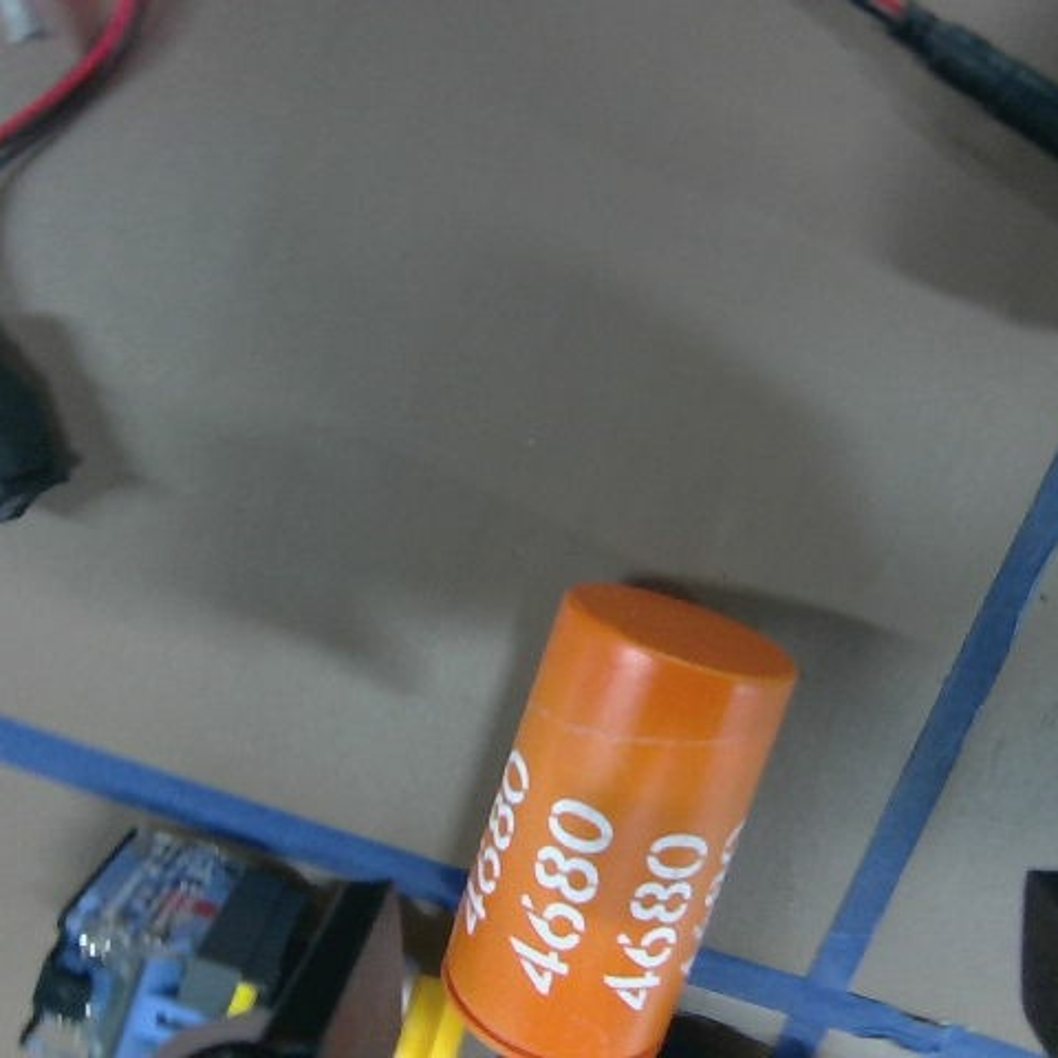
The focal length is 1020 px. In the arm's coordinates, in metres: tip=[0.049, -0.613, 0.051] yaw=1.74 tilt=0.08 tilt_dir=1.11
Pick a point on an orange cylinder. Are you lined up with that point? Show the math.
Orange cylinder: pixel (657, 699)
Spot straight below the gripper: (685, 831)
Gap right in the picture ≈ -0.004 m
Gap up in the picture ≈ 0.025 m
Picture right, in the arm's axes = (cos(yaw), sin(yaw)) = (cos(1.74), sin(1.74)) = (-0.168, 0.986)
Picture up, in the arm's axes = (-sin(yaw), cos(yaw)) = (-0.986, -0.168)
Move = gap right × picture right + gap up × picture up = -0.004 × (-0.168, 0.986) + 0.025 × (-0.986, -0.168) = (-0.024, -0.008) m
New position = tip + move = (0.049, -0.613) + (-0.024, -0.008) = (0.025, -0.621) m
Distance to move = √((-0.024)² + (-0.008)²) = 0.025 m
Lined up (within 0.02 m)? 0.025 ≥ 0.02, so no
